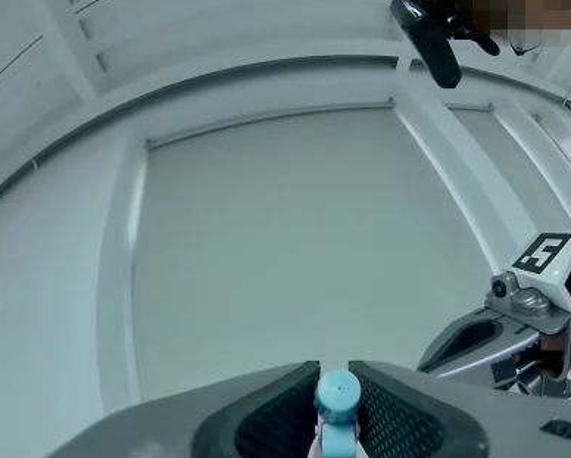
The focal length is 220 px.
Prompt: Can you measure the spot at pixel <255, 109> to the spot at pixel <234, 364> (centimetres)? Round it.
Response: Close to 120cm.

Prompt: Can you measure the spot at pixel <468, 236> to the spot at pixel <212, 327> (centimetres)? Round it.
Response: Close to 109cm.

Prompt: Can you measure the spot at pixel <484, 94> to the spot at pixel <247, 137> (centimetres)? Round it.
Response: Close to 169cm.

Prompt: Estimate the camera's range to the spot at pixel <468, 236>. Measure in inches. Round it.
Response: I'd say 30in.

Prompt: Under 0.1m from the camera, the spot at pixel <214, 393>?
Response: yep

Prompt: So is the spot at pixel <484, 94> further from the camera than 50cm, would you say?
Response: yep

